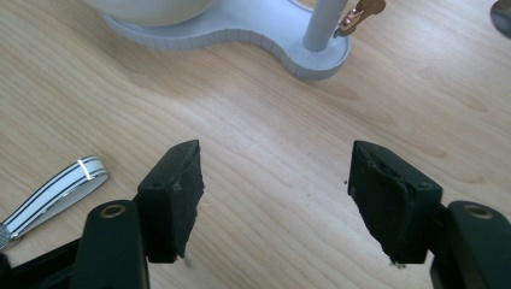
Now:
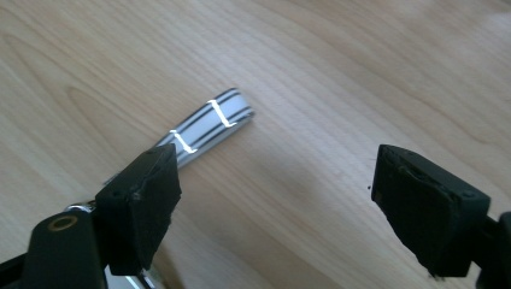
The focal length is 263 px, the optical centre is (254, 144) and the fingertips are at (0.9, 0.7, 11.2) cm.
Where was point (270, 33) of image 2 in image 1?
[131, 112]
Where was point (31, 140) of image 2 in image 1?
out of view
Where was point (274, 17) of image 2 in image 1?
[135, 100]
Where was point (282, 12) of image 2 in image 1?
[142, 96]
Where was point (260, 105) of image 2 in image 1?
[119, 166]
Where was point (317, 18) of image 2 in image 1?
[167, 100]
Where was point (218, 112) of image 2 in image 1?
[83, 168]
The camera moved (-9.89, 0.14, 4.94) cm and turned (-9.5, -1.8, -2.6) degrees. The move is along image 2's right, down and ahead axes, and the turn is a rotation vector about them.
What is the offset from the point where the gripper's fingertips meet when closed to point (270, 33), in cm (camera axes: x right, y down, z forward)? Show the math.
Same point in image 1: (131, 112)
Lens distortion: small
Corrected for the turn = (131, 112) rotated by (9.5, 1.8, 2.6) degrees = (139, 62)
Shift in x = 139 - 270 = -131 px
Pixels from centre = 139 - 254 = -115 px
Depth = (focal length * move right - pixels from centre * move ahead) / shift = (263 * (-9.89) - (-115) * 4.94) / (-131) = (-2601.07 - (-568.1)) / (-131) = -2032.97 / (-131) = 15.5 cm
Right of the camera = (x - centre x) * depth / focal length = (270 - 254) * 15.5 / 263 = 0.9 cm
Down from the camera = (y - centre y) * depth / focal length = (33 - 144) * 15.5 / 263 = -6.5 cm
Offset = (right, down, depth) - fingertips = (0.9, -6.5, 15.5) - (0.9, 0.7, 11.2) = (0.0, -7.2, 4.3) cm
Between the fingers? no
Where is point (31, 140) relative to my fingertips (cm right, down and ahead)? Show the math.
Same point in image 1: out of view, so can't triangulate
Depth ≈ 14.8 cm
Right of the camera ≈ -12.7 cm
Down from the camera ≈ -0.2 cm
Offset = (right, down, depth) - fingertips = (-12.7, -0.2, 14.8) - (0.9, 0.7, 11.2) = (-13.6, -0.9, 3.6) cm
Between the fingers? no
